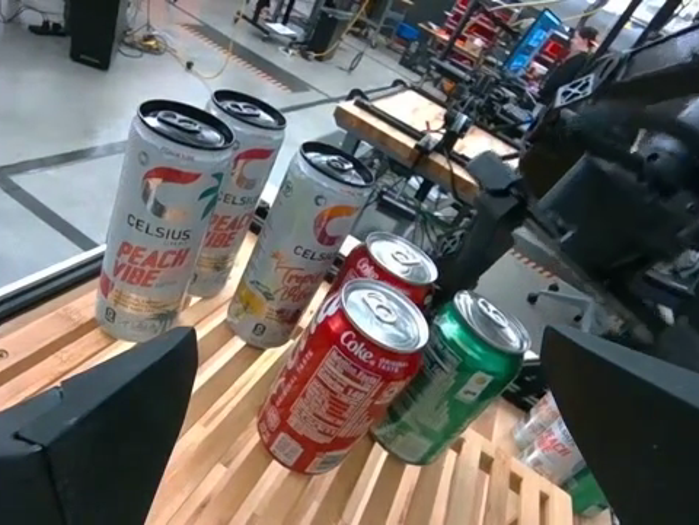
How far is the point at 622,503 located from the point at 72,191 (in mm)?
2302

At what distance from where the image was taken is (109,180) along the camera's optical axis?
217.5 centimetres

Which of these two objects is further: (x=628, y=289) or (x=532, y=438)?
(x=532, y=438)

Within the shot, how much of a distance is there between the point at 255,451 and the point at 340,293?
12.3 centimetres

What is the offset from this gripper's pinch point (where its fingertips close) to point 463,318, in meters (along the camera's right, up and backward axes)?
(0.064, -0.015, -0.183)

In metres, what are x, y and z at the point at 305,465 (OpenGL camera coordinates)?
(-0.028, -0.126, -0.290)

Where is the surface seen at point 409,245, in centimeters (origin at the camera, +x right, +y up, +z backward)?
(4.3, 1.2, -34.3)

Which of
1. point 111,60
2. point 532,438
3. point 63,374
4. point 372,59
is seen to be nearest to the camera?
point 63,374

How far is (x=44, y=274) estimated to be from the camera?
51.7cm

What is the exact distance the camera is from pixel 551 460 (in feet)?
1.942

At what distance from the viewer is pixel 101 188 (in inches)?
81.97

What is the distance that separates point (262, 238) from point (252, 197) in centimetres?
3.4

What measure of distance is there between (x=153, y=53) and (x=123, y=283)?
4.017 meters

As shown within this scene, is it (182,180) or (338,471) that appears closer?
(182,180)

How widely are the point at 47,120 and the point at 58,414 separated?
2.814 metres

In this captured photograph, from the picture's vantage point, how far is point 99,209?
197.3 cm

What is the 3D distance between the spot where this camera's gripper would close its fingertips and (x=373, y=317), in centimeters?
14.5

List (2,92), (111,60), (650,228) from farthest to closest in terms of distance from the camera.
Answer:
1. (111,60)
2. (2,92)
3. (650,228)

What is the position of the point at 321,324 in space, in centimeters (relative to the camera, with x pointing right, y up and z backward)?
(-1.6, -3.4, -25.6)

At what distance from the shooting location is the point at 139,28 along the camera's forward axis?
368.2 centimetres

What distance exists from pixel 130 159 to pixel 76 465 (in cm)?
22.0

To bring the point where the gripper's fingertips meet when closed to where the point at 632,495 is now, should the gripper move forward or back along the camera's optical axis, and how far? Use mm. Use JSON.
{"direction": "back", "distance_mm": 28}

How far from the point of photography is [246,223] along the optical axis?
1.181 ft

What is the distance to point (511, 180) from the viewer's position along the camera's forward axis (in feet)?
1.003

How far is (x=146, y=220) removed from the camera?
262mm

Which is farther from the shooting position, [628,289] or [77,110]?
[77,110]

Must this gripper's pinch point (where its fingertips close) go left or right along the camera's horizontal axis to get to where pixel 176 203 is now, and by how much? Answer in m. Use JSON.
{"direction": "left", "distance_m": 0.101}
